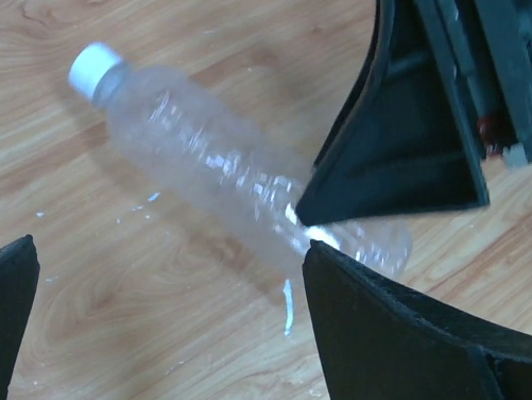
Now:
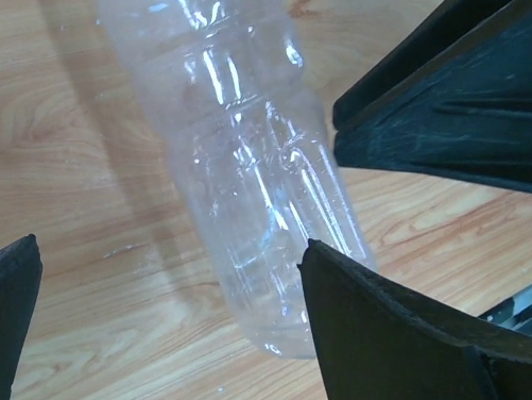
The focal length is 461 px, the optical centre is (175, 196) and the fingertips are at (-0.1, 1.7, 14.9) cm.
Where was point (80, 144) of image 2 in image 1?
[126, 302]
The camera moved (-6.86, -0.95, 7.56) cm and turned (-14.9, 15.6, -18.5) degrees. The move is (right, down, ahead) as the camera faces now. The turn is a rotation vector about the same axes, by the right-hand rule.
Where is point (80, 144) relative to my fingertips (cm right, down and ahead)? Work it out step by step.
Match in image 1: (126, 302)
Lens distortion: small
Corrected for the turn = (126, 302) rotated by (14.9, -15.6, 18.5) degrees = (-18, 142)
Shift in x = -18 - 80 = -98 px
Pixels from centre = -18 - 175 = -193 px
Depth = (focal length * move right - pixels from centre * move ahead) / shift = (461 * (-6.86) - (-193) * 7.56) / (-98) = (-3162.46 - (-1459.08)) / (-98) = -1703.38 / (-98) = 17.4 cm
Right of the camera = (x - centre x) * depth / focal length = (80 - 175) * 17.4 / 461 = -3.6 cm
Down from the camera = (y - centre y) * depth / focal length = (144 - 196) * 17.4 / 461 = -2.0 cm
From the fingertips = (right, down, depth) - fingertips = (-3.6, -2.0, 17.4) - (-0.1, 1.7, 14.9) = (-3.5, -3.7, 2.5) cm
If I closed now, would that point be between the fingertips? no
